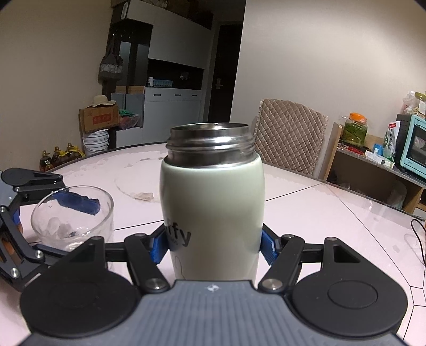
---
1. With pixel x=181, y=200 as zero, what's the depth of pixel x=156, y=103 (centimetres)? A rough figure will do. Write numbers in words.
two hundred seventeen centimetres
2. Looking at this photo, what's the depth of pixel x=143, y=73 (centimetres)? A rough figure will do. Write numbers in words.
two hundred three centimetres
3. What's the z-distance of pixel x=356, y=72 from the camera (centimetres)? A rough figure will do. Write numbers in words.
eighty-five centimetres
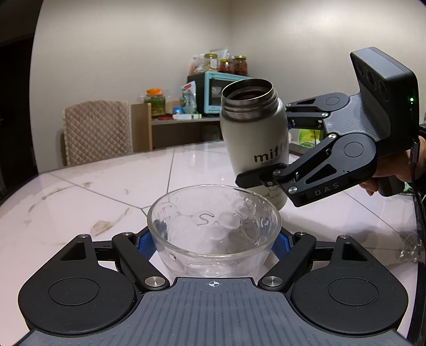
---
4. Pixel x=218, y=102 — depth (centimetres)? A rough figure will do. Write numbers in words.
one hundred thirty-one centimetres
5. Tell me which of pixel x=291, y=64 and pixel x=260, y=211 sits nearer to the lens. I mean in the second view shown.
pixel x=260, y=211
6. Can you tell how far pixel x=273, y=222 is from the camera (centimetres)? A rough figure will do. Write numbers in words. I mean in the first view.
thirty-two centimetres
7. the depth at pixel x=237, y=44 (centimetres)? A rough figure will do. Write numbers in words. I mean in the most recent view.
one hundred forty-one centimetres
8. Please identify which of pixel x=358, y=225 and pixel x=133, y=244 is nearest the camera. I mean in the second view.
pixel x=133, y=244
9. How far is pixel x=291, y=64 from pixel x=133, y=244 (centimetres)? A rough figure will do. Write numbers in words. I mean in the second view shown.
one hundred thirty-eight centimetres
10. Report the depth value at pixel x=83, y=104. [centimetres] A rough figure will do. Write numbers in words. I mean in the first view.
one hundred seventy-eight centimetres
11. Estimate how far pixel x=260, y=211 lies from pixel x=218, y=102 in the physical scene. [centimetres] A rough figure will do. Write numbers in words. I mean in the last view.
one hundred thirty centimetres
